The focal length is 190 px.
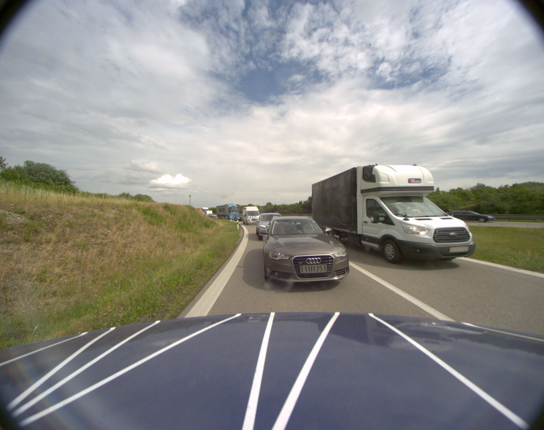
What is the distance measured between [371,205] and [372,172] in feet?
4.04

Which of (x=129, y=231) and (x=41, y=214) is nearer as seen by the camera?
(x=41, y=214)

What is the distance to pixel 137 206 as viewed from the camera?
1520 cm

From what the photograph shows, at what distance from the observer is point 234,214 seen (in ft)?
160

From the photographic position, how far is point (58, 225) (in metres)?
6.54

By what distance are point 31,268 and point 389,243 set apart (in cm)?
959

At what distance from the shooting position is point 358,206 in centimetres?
706

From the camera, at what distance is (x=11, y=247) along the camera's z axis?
5.00 metres

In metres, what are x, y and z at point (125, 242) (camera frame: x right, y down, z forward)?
(-6.36, 1.10, 8.24)

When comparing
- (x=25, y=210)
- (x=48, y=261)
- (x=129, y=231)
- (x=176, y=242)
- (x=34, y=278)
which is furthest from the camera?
(x=176, y=242)

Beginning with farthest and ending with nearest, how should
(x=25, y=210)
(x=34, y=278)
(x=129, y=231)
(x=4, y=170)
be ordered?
(x=4, y=170) → (x=129, y=231) → (x=25, y=210) → (x=34, y=278)

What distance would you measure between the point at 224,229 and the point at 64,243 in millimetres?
14824

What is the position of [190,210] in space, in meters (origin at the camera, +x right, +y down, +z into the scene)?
(-11.84, -1.01, 27.50)

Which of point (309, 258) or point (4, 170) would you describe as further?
point (4, 170)

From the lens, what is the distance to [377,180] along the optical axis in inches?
249

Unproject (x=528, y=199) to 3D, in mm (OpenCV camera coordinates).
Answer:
(48562, -3320, 36329)

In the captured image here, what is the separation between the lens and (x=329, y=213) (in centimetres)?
900

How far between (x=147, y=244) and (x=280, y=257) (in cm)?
840

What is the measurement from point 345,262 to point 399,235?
2.46 meters

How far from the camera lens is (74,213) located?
8061mm

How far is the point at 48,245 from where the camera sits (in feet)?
18.7

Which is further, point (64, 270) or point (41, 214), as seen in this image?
point (41, 214)

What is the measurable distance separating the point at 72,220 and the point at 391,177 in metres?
11.9
